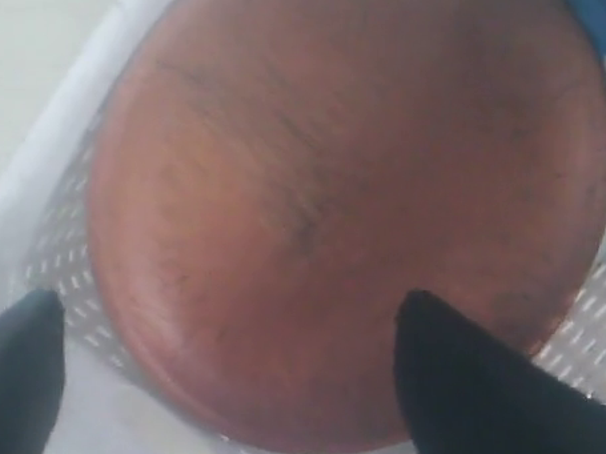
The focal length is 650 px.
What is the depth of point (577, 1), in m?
0.17
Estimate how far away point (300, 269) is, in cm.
18.2
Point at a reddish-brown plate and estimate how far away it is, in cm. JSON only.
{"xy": [345, 180], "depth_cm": 18.1}
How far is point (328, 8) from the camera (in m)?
0.17
